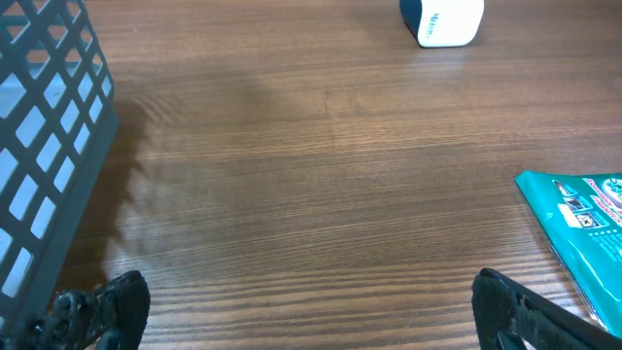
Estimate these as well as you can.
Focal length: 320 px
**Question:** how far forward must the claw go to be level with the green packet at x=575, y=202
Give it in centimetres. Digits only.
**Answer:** 15.7

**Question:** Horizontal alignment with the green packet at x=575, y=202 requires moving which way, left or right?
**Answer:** right

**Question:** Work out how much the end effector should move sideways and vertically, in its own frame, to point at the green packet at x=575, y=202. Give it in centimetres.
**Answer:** 22.4 to the right, 6.5 down

